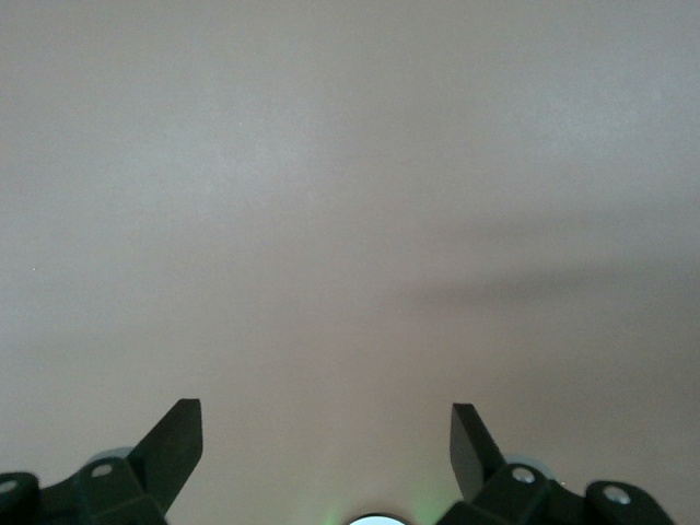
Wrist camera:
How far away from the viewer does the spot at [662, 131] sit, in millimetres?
558 mm

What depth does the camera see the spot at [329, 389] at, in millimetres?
637 mm

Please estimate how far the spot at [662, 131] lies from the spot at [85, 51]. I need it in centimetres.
78 cm

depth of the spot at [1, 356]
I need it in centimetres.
65 cm

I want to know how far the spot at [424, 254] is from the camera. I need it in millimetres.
597 mm

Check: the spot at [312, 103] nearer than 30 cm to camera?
no

